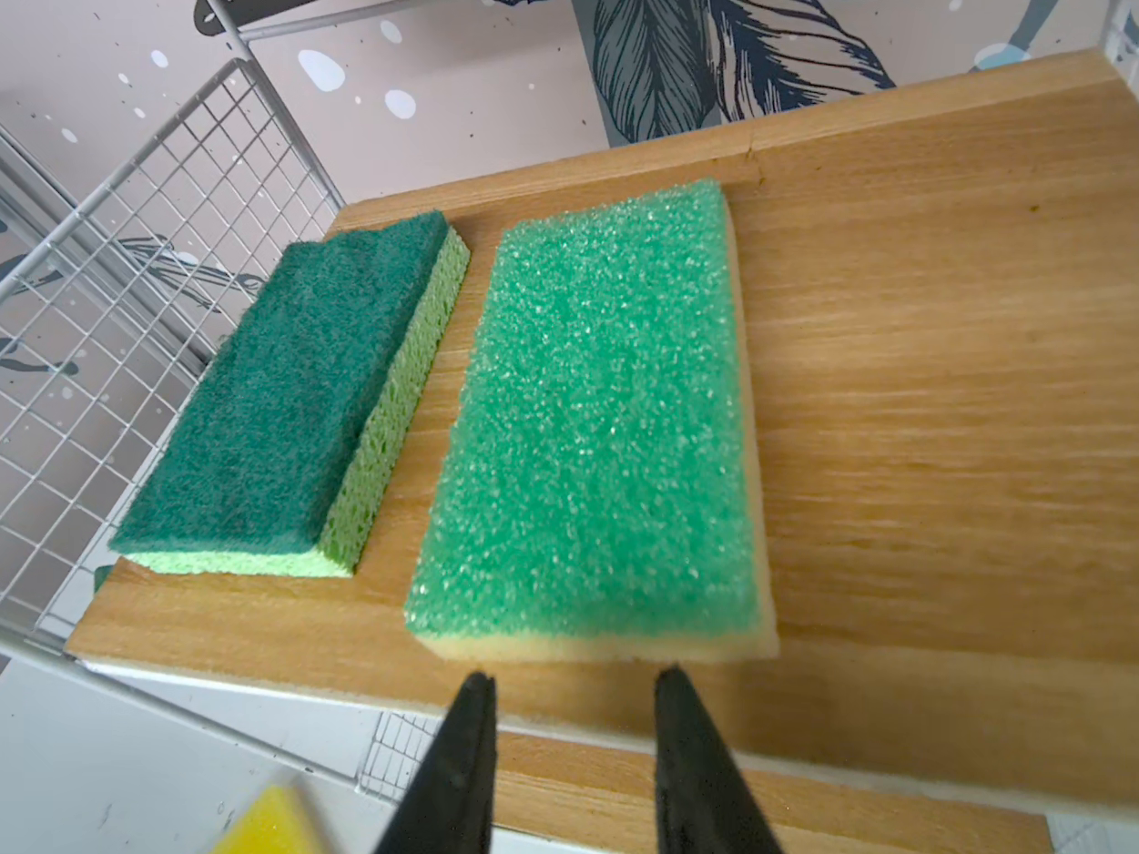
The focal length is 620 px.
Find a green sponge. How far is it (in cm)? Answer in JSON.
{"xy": [259, 495], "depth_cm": 15.7}
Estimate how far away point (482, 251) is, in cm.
22.7
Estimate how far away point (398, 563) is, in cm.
15.3
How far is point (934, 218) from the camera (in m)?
0.17
